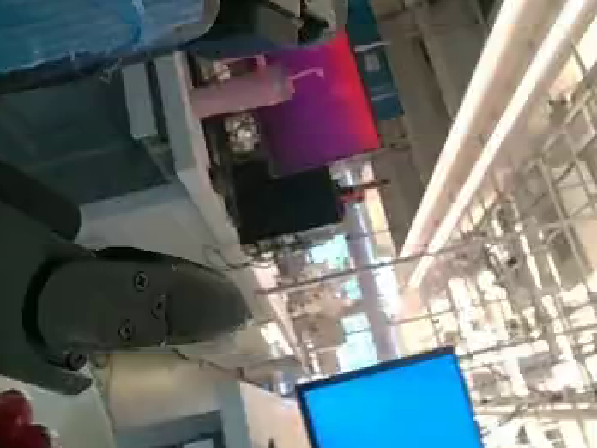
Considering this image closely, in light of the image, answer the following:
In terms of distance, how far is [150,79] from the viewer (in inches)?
64.84

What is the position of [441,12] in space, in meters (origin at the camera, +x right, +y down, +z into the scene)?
(1.067, -1.591, 5.131)

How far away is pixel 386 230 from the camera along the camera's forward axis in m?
5.488

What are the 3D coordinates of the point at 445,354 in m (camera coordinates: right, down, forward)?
(0.304, 0.273, 1.469)

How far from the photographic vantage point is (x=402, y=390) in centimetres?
145.1

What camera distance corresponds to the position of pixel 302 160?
211.2cm

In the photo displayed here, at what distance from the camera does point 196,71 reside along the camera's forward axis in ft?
6.319

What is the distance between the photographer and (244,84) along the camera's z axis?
6.168 ft

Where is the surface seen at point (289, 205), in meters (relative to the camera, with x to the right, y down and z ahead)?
(-0.035, -0.063, 2.203)

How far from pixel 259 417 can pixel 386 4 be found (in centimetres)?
464.0

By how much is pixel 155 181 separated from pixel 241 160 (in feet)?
1.365

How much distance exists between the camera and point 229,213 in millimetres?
2070

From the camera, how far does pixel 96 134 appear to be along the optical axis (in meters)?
1.898

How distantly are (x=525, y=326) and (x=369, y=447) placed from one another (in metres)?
4.211

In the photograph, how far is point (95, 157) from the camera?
1.891 meters

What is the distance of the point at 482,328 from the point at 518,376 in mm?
427

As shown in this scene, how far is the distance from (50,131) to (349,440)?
1.199 meters

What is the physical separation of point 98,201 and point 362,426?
0.924 m
